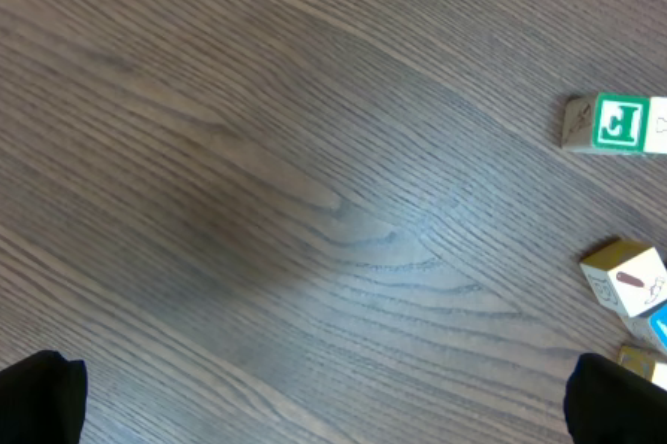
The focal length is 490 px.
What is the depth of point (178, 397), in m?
0.300
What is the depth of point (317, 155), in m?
0.293
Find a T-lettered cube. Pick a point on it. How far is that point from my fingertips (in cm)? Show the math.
Where the fingertips would meet: pixel (303, 381), depth ≈ 9.5 cm
T-lettered cube: pixel (625, 270), depth ≈ 27.0 cm
Ahead = object depth - fingertip depth = 27.0 - 9.5 = 17.5 cm
Right of the fingertips ≈ 17.9 cm
Down from the fingertips ≈ 0.0 cm
Distance = sqrt(ahead^2 + right^2 + down^2) = sqrt(17.5^2 + 17.9^2 + 0.0^2) = 25.0 cm
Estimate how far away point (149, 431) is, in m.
0.301
